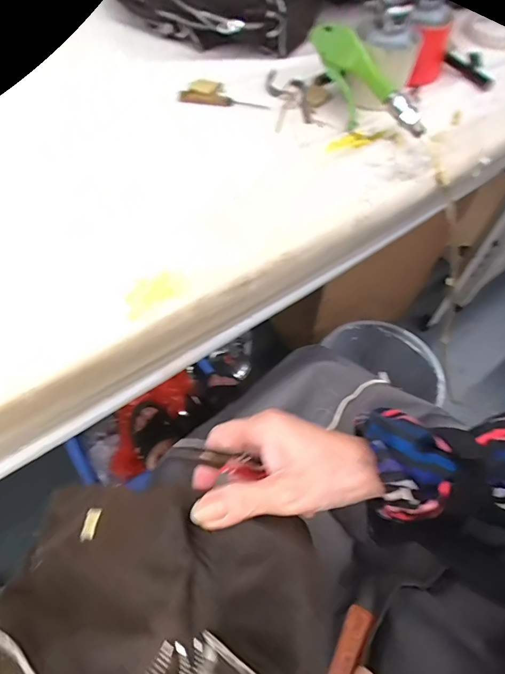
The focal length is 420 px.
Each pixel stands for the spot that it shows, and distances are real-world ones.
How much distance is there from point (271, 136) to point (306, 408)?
1.086 feet

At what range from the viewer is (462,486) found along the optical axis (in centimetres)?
26.2

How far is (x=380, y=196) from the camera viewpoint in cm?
47.0

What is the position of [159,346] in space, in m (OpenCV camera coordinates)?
(-0.091, 0.010, 0.413)

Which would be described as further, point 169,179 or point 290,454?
point 169,179

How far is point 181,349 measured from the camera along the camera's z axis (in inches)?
17.79

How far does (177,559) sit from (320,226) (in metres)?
0.421

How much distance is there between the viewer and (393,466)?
0.237m

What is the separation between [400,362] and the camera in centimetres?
83.5

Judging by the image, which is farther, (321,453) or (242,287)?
(242,287)

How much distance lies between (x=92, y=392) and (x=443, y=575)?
0.348 metres

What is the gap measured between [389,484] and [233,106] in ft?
1.570

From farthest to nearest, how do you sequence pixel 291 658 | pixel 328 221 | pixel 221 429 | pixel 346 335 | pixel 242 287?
1. pixel 346 335
2. pixel 328 221
3. pixel 242 287
4. pixel 221 429
5. pixel 291 658

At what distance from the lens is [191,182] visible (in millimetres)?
593

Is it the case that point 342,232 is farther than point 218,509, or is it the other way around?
point 342,232

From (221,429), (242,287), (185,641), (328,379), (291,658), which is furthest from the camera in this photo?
(328,379)

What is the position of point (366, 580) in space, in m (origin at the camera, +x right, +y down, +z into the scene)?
(0.100, 0.214, 0.369)

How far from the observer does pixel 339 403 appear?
0.459 metres

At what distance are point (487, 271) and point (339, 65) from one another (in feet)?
2.207

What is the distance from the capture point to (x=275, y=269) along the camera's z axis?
1.356 feet

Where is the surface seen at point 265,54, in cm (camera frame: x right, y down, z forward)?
(1.7, -39.1, 57.9)

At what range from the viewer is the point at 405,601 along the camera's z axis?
12.75 inches

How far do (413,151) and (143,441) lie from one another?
65.3cm
